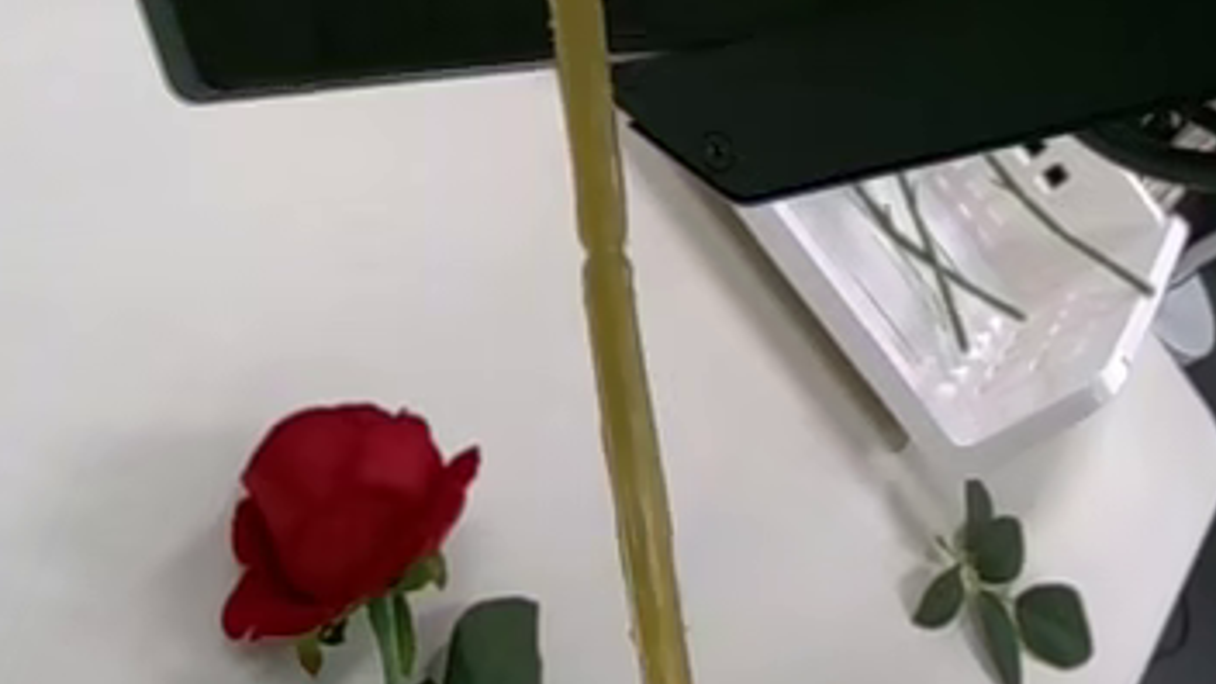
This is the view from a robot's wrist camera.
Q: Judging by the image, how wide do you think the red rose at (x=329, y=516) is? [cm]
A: 7.4 cm
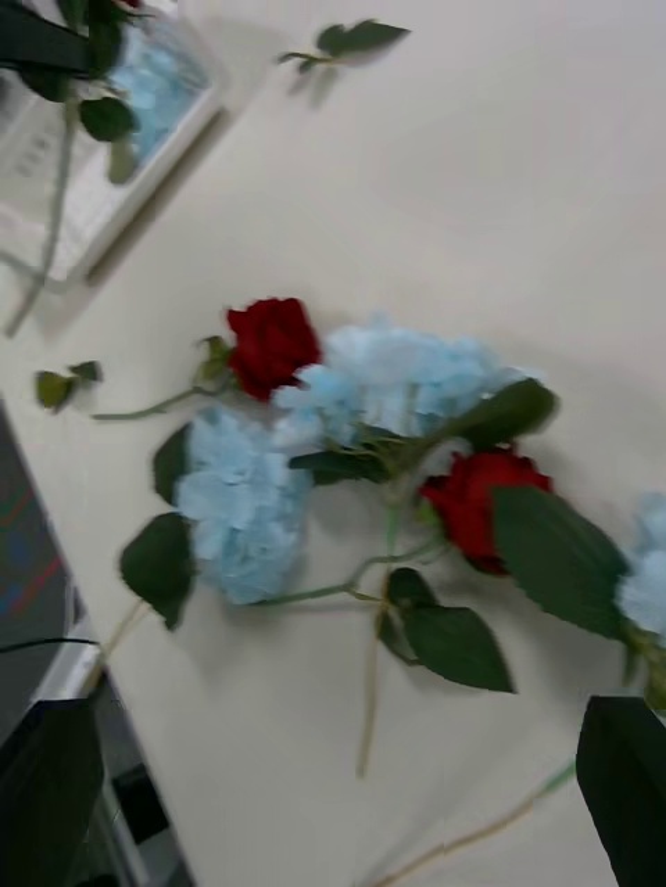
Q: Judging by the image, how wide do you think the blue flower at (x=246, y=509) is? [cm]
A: 9.8 cm
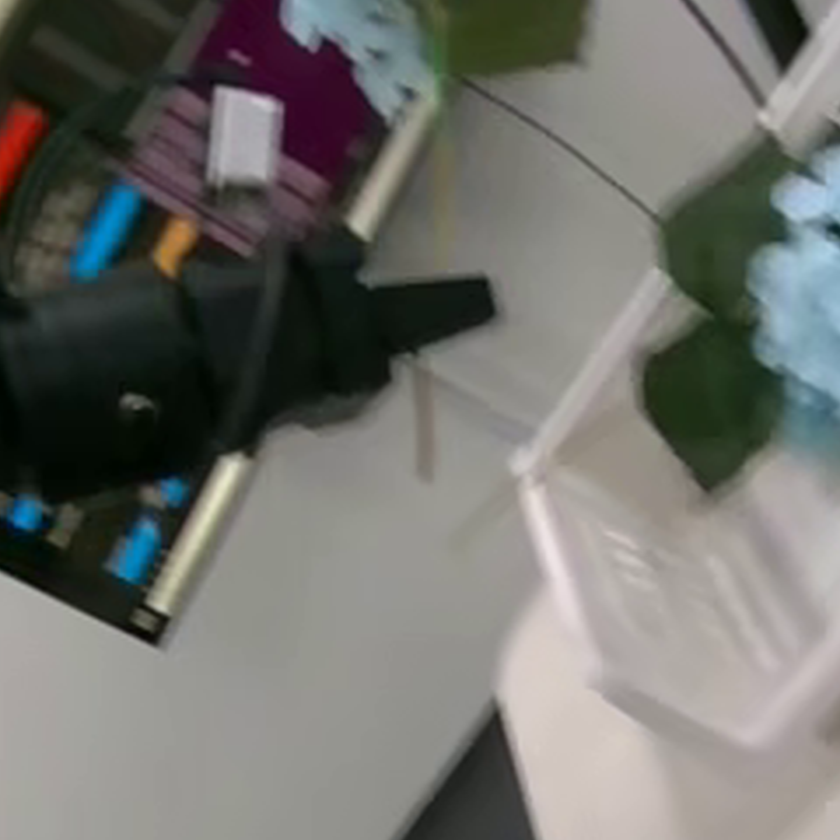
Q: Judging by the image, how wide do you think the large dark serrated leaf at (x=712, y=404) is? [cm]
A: 6.4 cm
